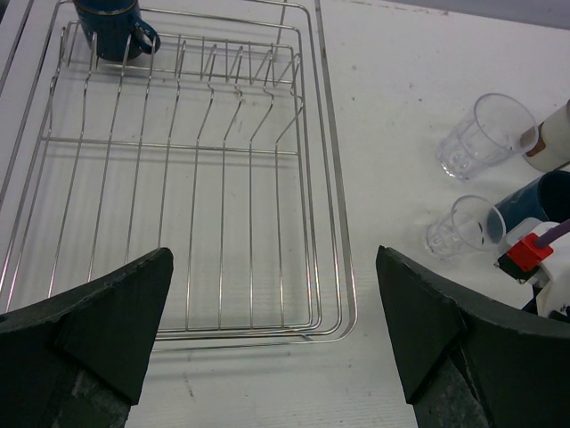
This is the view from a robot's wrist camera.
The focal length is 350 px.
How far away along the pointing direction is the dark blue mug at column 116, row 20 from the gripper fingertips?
31.3 centimetres from the fingertips.
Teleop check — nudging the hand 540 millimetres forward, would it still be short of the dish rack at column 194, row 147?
No
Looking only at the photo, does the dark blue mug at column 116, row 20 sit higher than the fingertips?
Yes.
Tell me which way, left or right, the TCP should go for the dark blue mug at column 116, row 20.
Looks like left.
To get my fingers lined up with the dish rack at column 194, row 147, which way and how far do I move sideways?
From here, 10.4 centimetres left.
